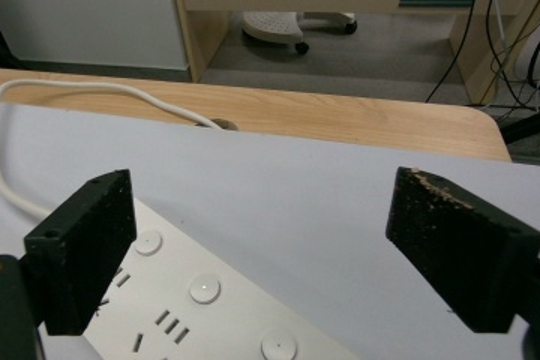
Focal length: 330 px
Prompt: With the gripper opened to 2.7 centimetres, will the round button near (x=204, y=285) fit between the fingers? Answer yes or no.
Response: Yes

